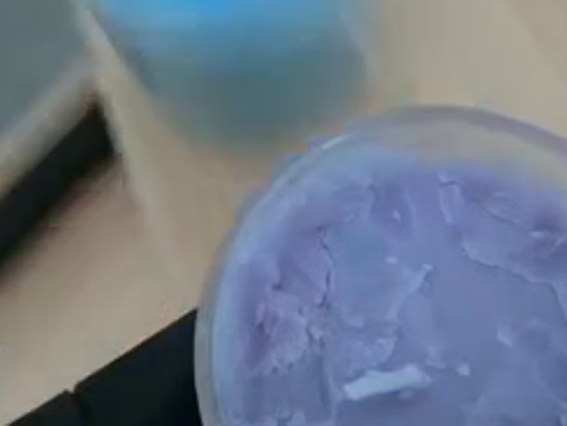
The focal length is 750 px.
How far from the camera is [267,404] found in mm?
73

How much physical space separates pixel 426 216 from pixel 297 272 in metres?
0.01

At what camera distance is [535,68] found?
0.465 feet

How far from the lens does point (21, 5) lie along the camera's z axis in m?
1.52

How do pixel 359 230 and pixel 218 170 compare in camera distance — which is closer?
pixel 359 230

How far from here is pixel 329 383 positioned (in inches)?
2.89

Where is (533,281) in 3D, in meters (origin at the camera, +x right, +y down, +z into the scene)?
(0.026, 0.007, 0.076)

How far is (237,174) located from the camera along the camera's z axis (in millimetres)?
137

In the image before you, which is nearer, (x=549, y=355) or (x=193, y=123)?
(x=549, y=355)

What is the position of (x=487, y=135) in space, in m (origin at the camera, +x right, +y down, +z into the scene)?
(0.023, -0.009, 0.083)

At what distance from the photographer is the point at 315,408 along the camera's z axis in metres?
0.07

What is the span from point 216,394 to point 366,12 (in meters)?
0.10

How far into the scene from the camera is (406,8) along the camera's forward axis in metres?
0.15

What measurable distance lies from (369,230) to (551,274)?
0.065 ft

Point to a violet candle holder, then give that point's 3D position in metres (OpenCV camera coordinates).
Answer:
(450,357), at (0.017, 0.014, 0.074)

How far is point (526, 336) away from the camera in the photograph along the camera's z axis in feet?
0.24

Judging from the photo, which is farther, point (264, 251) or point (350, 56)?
point (350, 56)

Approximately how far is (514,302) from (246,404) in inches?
1.14
